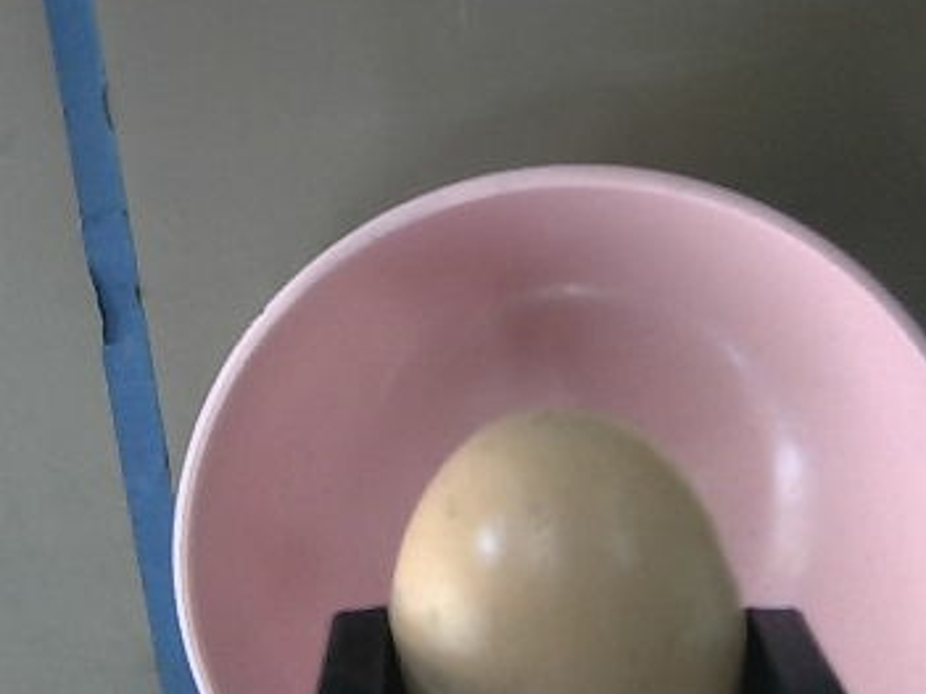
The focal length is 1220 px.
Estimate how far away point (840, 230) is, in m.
0.24
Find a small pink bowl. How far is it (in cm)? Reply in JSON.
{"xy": [650, 299], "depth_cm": 23.1}
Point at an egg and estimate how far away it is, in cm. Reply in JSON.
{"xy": [565, 624], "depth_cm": 13.5}
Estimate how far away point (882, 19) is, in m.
0.24
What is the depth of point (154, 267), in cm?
25.1
